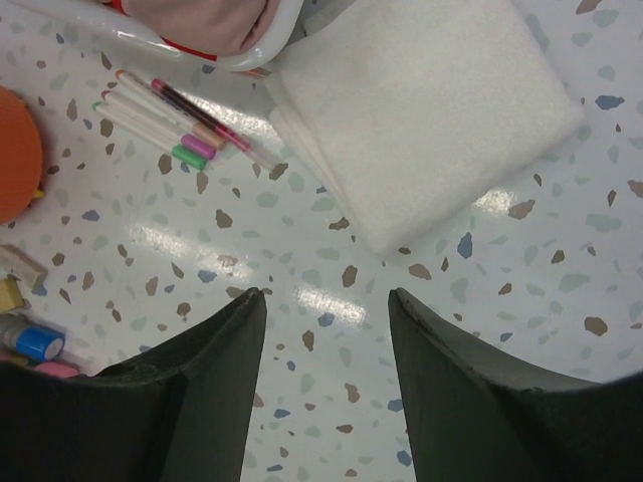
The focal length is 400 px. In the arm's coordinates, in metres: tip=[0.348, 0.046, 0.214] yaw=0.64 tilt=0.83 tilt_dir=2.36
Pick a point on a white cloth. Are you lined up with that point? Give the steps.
White cloth: pixel (414, 102)
Going straight down, the gripper lands at: (366, 254)
Error right in the image: about 0.039 m
Error up in the image: about 0.119 m
Image right, in the arm's axes = (cos(yaw), sin(yaw)) = (cos(0.64), sin(0.64)) = (0.802, 0.597)
Image up, in the arm's axes = (-sin(yaw), cos(yaw)) = (-0.597, 0.802)
Move = error right * image right + error up * image up = 0.039 * (0.802, 0.597) + 0.119 * (-0.597, 0.802) = (-0.040, 0.119) m
Target = tip + move = (0.348, 0.046) + (-0.040, 0.119) = (0.308, 0.165) m
Distance to move = sqrt((-0.040)^2 + 0.119^2) = 0.126 m
Lined up (within 0.02 m)? 0.126 >= 0.02, so no
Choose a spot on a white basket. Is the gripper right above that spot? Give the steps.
White basket: pixel (98, 19)
Going straight down, the gripper lands at: (366, 254)
Error right in the image: about -0.168 m
Error up in the image: about 0.163 m
Image right, in the arm's axes = (cos(yaw), sin(yaw)) = (cos(0.64), sin(0.64)) = (0.802, 0.597)
Image up, in the arm's axes = (-sin(yaw), cos(yaw)) = (-0.597, 0.802)
Move = error right * image right + error up * image up = -0.168 * (0.802, 0.597) + 0.163 * (-0.597, 0.802) = (-0.232, 0.030) m
Target = tip + move = (0.348, 0.046) + (-0.232, 0.030) = (0.116, 0.076) m
Distance to move = sqrt((-0.232)^2 + 0.030^2) = 0.234 m
Lined up (within 0.02 m)? 0.234 >= 0.02, so no
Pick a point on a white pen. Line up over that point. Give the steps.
White pen: pixel (126, 77)
Going straight down, the gripper lands at: (366, 254)
Error right in the image: about -0.221 m
Error up in the image: about 0.162 m
Image right, in the arm's axes = (cos(yaw), sin(yaw)) = (cos(0.64), sin(0.64)) = (0.802, 0.597)
Image up, in the arm's axes = (-sin(yaw), cos(yaw)) = (-0.597, 0.802)
Move = error right * image right + error up * image up = -0.221 * (0.802, 0.597) + 0.162 * (-0.597, 0.802) = (-0.274, -0.002) m
Target = tip + move = (0.348, 0.046) + (-0.274, -0.002) = (0.074, 0.044) m
Distance to move = sqrt((-0.274)^2 + (-0.002)^2) = 0.274 m
Lined up to begin with (within 0.02 m)? 0.274 >= 0.02, so no
